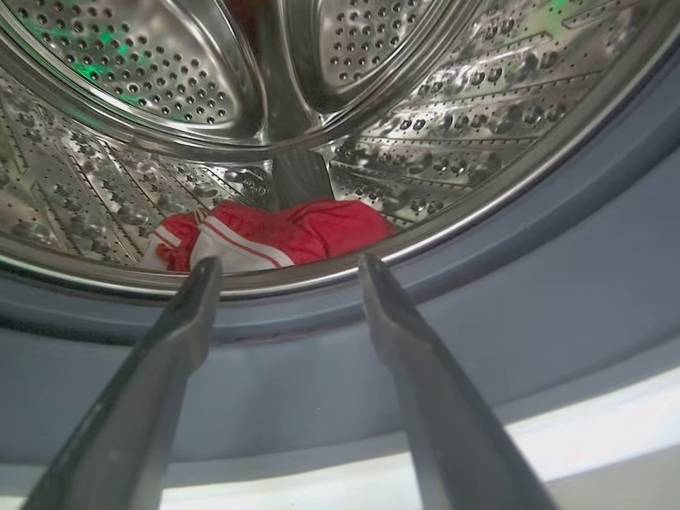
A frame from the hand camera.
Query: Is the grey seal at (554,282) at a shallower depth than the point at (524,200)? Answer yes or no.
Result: yes
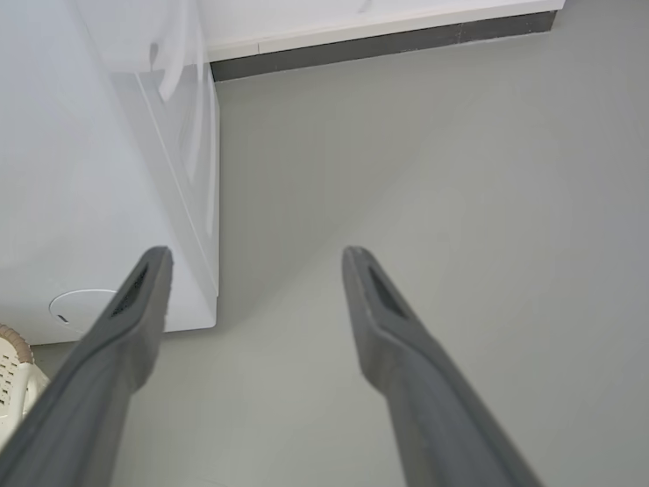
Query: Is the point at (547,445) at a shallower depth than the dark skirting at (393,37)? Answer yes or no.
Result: yes
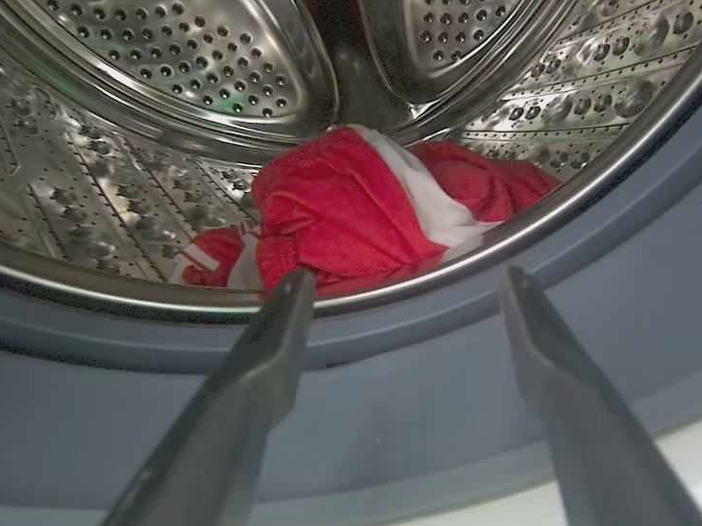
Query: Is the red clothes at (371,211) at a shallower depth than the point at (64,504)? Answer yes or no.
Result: no
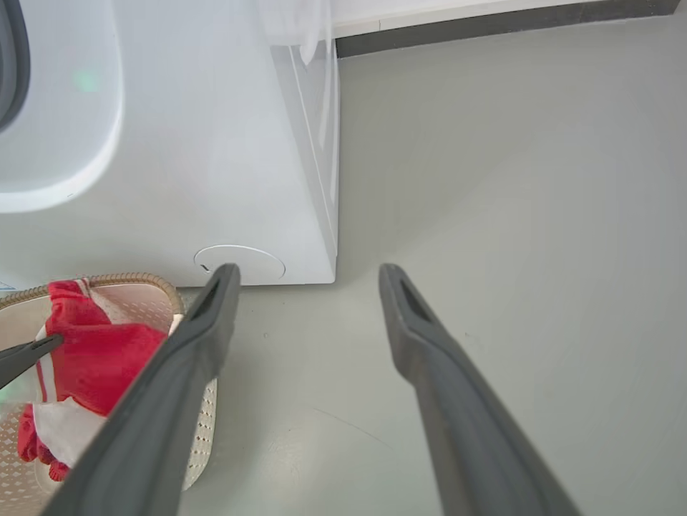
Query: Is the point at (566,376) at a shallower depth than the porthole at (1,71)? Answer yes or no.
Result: no
